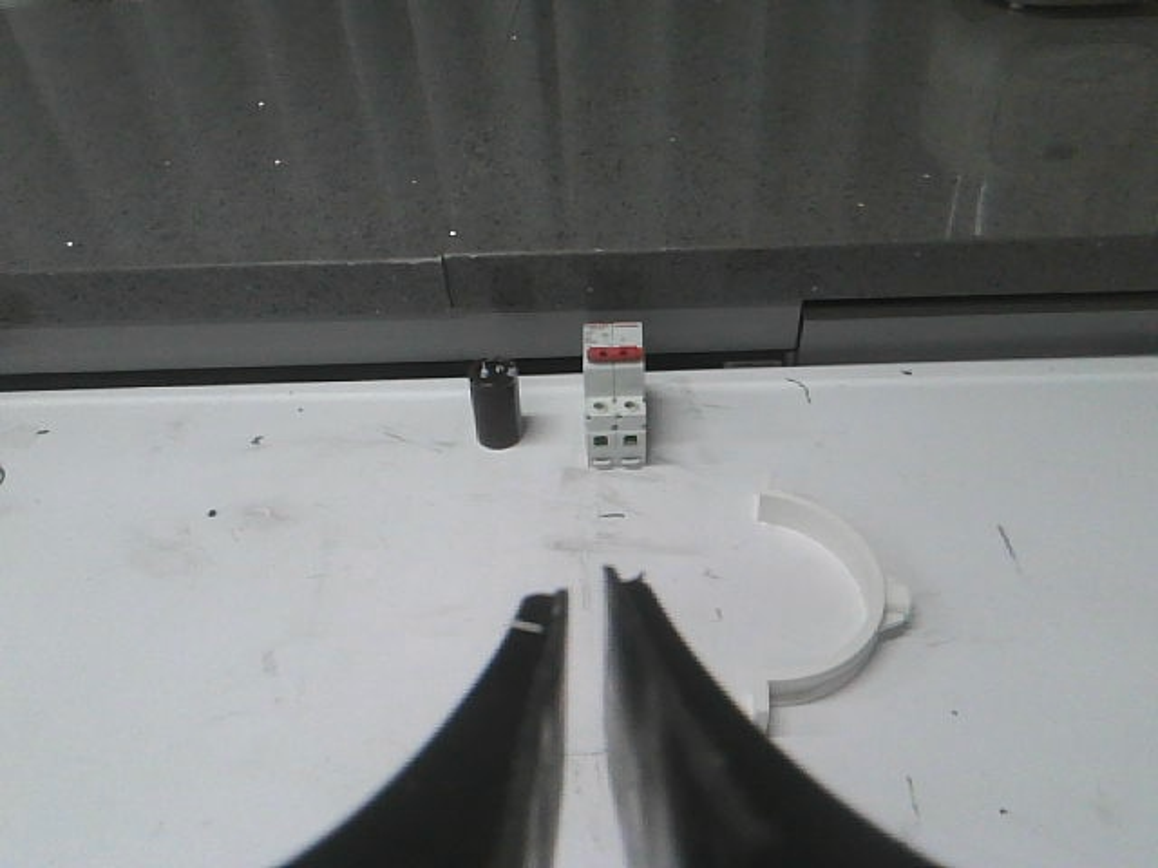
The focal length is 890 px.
From one end to the other, the breaker is roughly 0.084m.
In reality, the breaker is 0.035m wide.
The breaker sits 0.509m from the camera.
